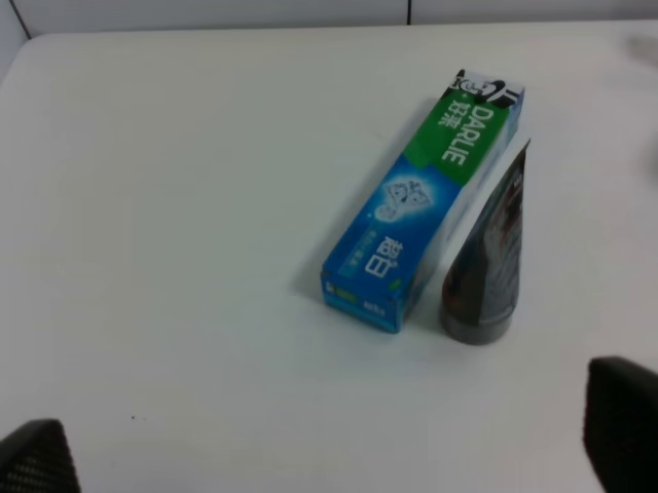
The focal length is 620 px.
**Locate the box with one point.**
(422, 206)

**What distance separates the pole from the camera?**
I can't tell, because I don't see any pole.

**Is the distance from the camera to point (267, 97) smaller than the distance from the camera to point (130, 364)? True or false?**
False.

